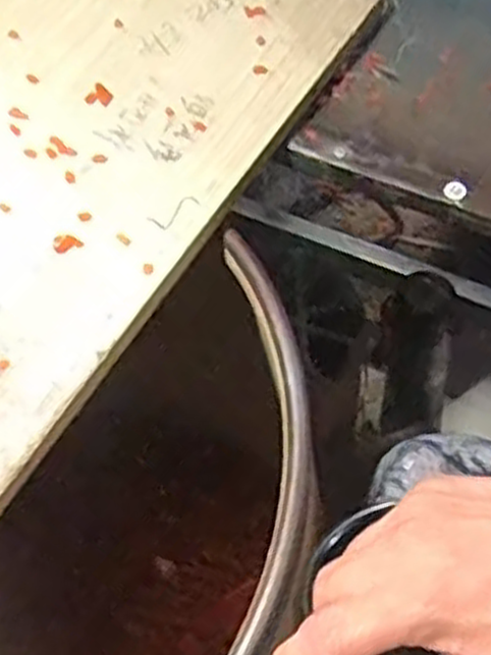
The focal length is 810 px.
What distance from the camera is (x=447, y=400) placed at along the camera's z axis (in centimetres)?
111.9

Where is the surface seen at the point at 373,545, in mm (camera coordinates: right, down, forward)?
(48, 82, 295)

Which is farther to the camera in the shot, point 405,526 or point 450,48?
point 450,48

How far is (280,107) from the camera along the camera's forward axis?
55.2 cm

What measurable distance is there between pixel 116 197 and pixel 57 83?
0.345 ft

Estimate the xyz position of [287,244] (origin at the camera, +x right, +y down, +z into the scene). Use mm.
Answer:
(61, -111, 1137)

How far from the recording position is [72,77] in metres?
0.57

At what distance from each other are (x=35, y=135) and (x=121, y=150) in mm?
57

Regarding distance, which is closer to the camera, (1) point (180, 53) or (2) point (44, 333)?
(2) point (44, 333)

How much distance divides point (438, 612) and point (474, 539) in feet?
0.10

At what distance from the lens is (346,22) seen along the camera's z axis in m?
0.58

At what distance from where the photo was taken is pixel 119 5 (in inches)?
23.60

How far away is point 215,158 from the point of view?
530 millimetres

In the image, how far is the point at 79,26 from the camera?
591 millimetres

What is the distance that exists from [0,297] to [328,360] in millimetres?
662

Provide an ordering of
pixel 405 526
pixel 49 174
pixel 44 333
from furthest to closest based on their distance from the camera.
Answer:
pixel 49 174, pixel 44 333, pixel 405 526

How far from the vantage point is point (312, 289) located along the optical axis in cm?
113.4

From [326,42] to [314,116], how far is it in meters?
0.06

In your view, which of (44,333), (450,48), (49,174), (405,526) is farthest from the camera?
(450,48)

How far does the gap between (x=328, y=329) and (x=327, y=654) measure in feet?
2.86

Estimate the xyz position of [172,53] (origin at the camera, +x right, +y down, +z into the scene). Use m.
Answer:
(-0.047, -0.184, 0.580)

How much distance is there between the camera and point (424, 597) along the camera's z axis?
26.5cm
